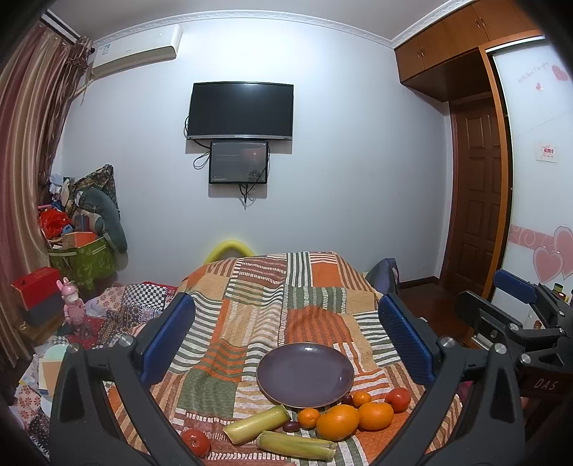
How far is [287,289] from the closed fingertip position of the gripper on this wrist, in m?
0.62

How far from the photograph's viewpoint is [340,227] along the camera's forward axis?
66.57 inches

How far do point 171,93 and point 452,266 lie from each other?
9.841 ft

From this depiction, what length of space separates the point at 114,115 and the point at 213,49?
0.95 metres

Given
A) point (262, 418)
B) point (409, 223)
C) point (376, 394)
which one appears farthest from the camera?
point (409, 223)

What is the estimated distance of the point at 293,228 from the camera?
162.3 cm

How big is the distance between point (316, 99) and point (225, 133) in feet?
2.40

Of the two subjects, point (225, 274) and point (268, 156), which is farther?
point (268, 156)

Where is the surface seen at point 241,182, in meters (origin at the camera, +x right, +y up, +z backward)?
(-0.304, 0.320, -1.420)

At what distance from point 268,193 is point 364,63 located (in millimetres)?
1464

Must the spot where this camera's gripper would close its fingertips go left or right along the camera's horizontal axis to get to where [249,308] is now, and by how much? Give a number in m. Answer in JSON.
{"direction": "left", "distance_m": 0.113}

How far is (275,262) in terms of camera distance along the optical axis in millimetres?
885

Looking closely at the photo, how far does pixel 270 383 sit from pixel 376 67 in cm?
224.6

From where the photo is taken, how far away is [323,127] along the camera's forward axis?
150.7cm

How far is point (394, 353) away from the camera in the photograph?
428 millimetres

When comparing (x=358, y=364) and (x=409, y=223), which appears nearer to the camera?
(x=358, y=364)

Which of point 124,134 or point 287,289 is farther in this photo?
point 124,134

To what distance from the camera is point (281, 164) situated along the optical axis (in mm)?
1511

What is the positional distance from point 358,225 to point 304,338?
1364 mm

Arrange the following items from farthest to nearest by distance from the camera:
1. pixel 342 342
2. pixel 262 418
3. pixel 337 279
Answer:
pixel 337 279 > pixel 342 342 > pixel 262 418

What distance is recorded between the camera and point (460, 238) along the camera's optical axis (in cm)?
171.7

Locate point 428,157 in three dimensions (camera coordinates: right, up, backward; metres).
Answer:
(1.362, 0.708, -1.730)

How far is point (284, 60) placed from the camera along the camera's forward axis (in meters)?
1.34

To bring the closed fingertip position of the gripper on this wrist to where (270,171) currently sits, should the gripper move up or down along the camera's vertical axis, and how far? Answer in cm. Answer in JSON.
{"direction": "up", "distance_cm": 45.6}

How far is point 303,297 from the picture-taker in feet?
2.31

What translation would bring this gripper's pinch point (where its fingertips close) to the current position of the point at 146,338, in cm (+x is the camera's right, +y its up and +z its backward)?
(-5.8, -1.0, 6.1)

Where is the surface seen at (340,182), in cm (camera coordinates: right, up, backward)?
(40.4, 36.6, -161.7)
